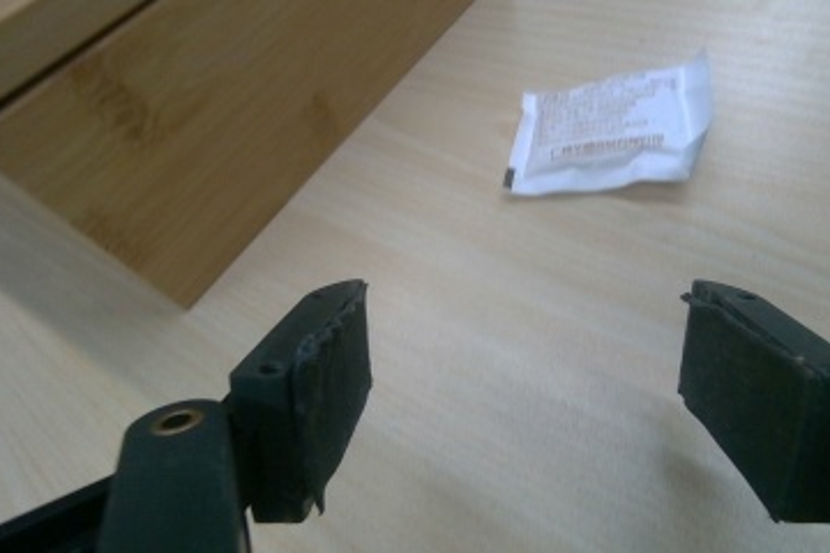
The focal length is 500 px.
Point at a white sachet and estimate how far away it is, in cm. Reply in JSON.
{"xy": [612, 127], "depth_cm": 16.2}
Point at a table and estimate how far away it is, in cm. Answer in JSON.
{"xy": [478, 300], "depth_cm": 15.1}
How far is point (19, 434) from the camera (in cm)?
15.5
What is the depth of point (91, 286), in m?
0.184
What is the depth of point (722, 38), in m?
0.196
